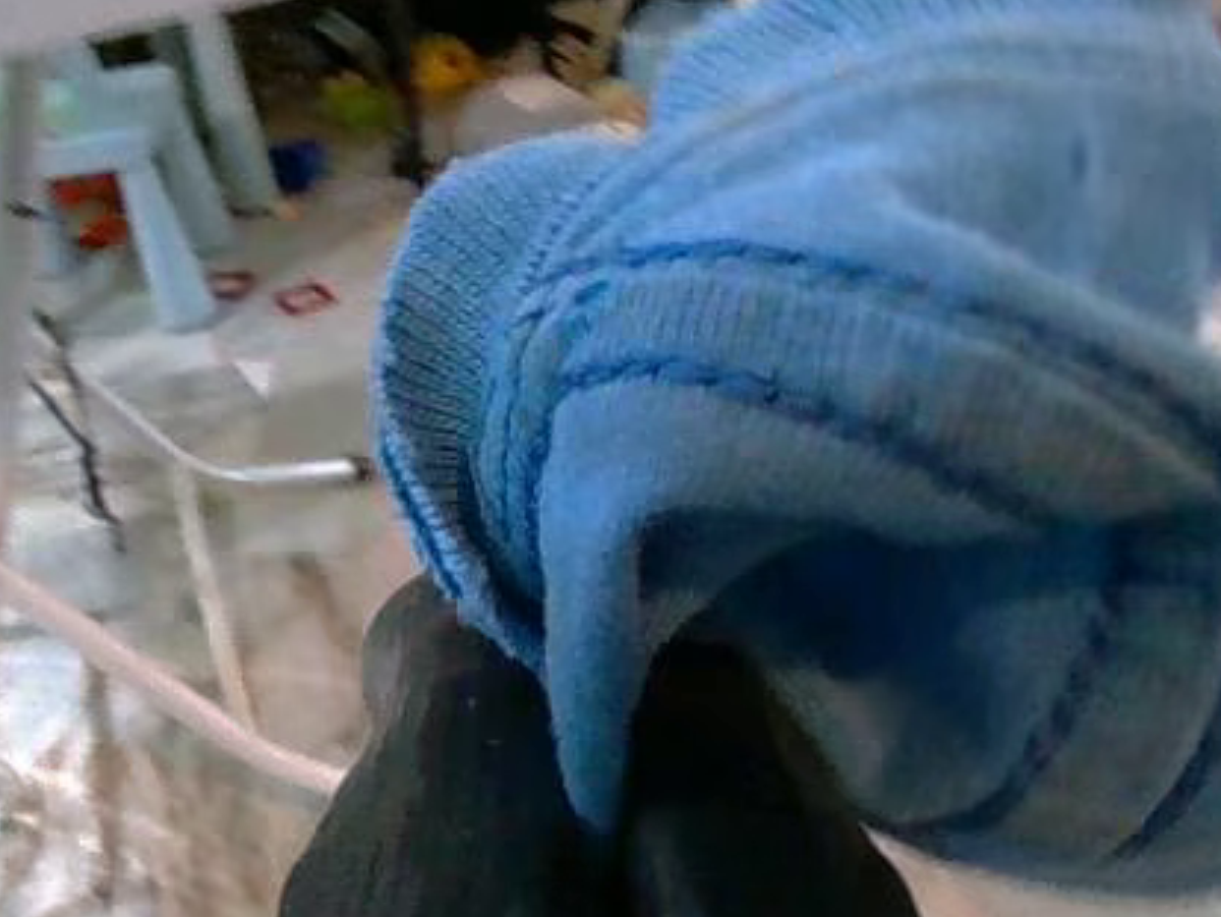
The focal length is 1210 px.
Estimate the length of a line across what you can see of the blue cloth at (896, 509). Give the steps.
Actual size ≈ 5.9 cm
Edges: (755, 8), (997, 865)
Size in pixels = sqrt((997 - 755)^2 + (865 - 8)^2) = 891 px
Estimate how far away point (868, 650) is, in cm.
7.7
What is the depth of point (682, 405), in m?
0.062
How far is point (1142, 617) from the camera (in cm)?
6.6
